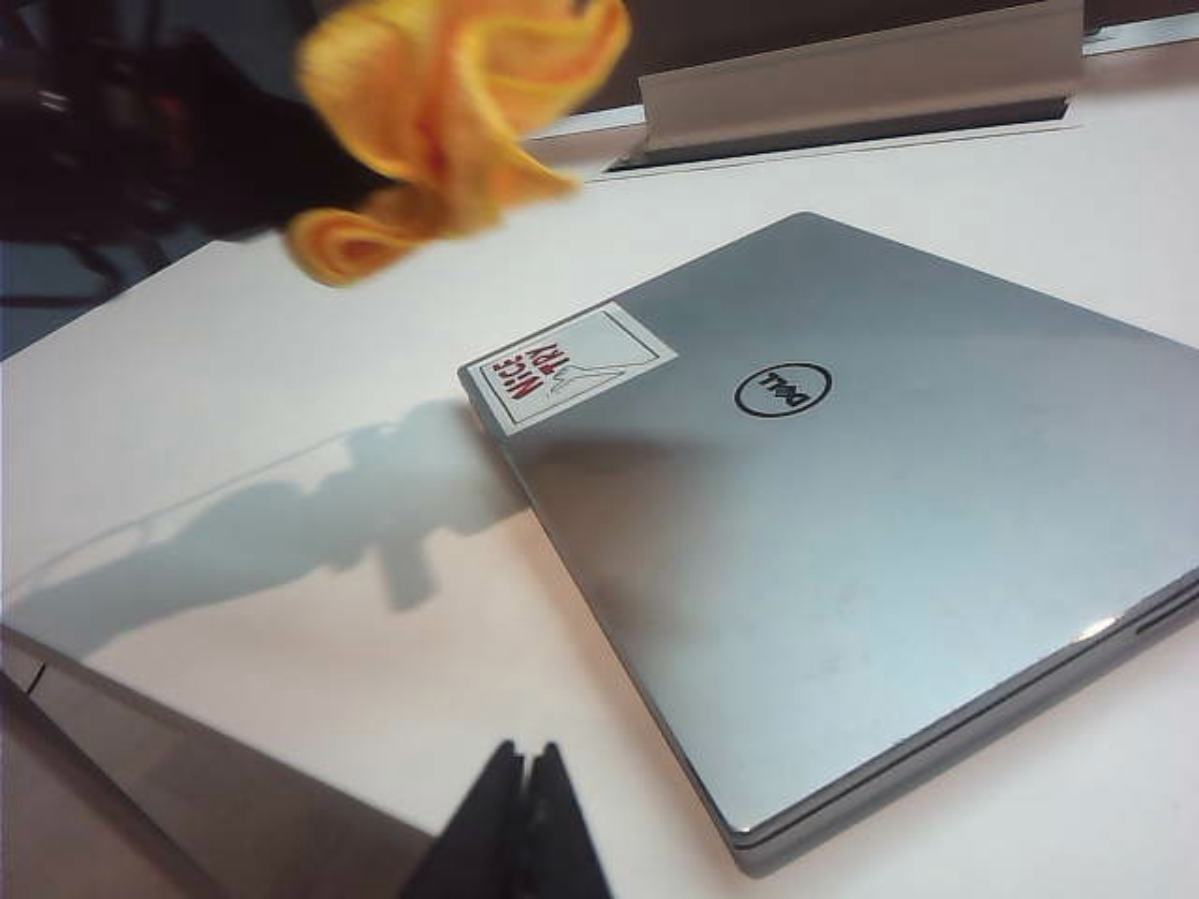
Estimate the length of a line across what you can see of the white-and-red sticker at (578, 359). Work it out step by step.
True size ≈ 9.1 cm
Opposite edges: (486, 402), (645, 328)
Size in the image = √((645 − 486)² + (402 − 328)²) = 175 px
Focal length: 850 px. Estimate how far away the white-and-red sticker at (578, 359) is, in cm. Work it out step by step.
Depth = focal length × true size ÷ size in the image = 850 × 9.1 ÷ 175 = 44.2 cm
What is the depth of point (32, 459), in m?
0.597
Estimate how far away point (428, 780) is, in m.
0.269
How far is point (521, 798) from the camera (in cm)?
9.6
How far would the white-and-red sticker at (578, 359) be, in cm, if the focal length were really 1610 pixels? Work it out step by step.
Depth = focal length × true size ÷ size in the image = 1610 × 9.1 ÷ 175 = 83.7 cm
